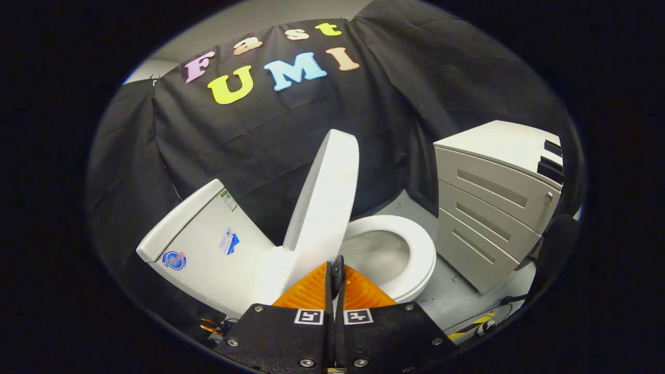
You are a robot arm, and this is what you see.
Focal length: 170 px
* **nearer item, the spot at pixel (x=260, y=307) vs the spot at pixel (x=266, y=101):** The spot at pixel (x=260, y=307)
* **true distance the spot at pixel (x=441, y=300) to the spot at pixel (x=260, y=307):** 72.7 centimetres
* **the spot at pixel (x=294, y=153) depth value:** 97.8 centimetres
